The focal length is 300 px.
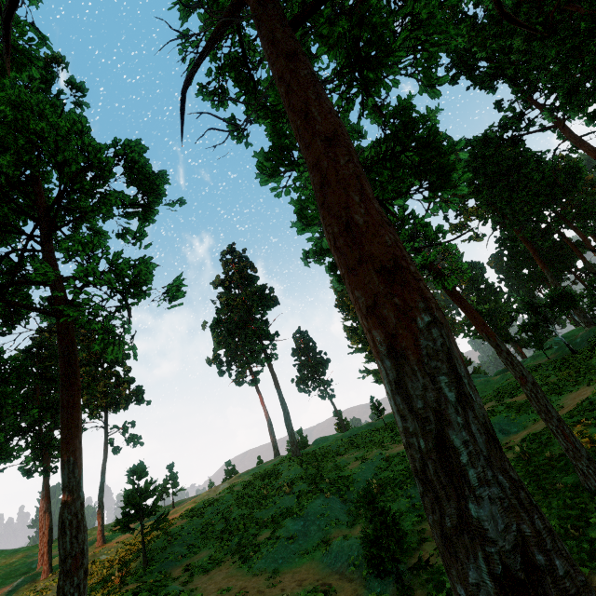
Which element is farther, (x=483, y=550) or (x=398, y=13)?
(x=398, y=13)

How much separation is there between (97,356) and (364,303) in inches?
1707

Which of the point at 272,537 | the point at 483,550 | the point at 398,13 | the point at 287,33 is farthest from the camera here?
the point at 272,537

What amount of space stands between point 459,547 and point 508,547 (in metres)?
0.18

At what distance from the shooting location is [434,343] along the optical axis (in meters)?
1.60

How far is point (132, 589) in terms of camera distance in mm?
15695

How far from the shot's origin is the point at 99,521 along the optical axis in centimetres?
3089

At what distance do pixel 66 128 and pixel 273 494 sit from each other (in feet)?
86.5

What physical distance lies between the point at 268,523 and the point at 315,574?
27.1ft

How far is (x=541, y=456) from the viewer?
47.1 feet

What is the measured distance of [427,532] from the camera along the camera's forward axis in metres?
13.5

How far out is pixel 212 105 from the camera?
7949 mm

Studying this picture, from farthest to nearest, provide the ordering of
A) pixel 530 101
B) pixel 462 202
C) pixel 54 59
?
pixel 462 202 > pixel 530 101 > pixel 54 59

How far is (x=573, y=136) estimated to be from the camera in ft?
87.2

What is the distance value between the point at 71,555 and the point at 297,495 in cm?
1778

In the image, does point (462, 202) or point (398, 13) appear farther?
point (462, 202)

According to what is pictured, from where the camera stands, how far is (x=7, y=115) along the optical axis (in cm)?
788

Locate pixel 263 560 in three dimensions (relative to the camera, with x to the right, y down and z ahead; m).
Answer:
(-1.82, 13.66, 15.52)

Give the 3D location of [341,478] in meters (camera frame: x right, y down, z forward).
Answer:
(3.19, 13.27, 21.95)

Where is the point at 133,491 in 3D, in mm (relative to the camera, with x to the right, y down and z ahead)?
(-11712, 13769, 21234)

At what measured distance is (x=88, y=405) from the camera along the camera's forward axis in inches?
1369

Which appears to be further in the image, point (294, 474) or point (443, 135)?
point (294, 474)

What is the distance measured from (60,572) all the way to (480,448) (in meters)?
9.91
